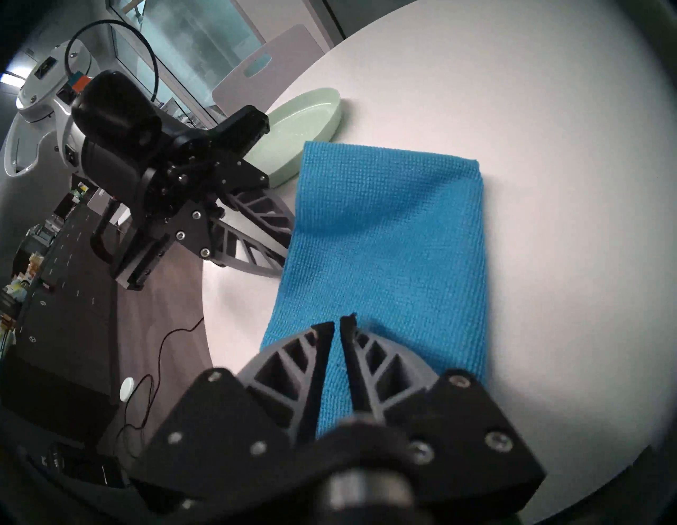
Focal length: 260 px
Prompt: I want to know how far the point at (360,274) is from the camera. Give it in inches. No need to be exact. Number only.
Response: 6

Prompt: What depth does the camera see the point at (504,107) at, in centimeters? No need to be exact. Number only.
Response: 17

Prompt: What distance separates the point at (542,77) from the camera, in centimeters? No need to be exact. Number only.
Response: 17

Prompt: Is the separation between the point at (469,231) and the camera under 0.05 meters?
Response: No

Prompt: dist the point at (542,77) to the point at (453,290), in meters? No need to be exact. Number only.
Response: 0.21

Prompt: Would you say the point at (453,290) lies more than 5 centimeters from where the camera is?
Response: Yes

